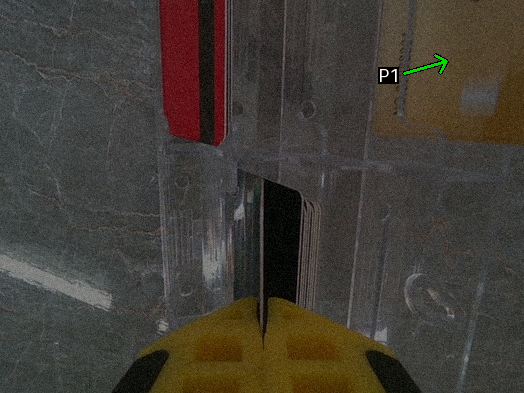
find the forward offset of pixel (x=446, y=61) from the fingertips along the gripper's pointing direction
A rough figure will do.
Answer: 0.03 meters.
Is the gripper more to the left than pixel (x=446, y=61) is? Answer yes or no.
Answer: Yes.
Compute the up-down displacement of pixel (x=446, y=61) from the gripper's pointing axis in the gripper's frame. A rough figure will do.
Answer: Up: 0.07 meters.
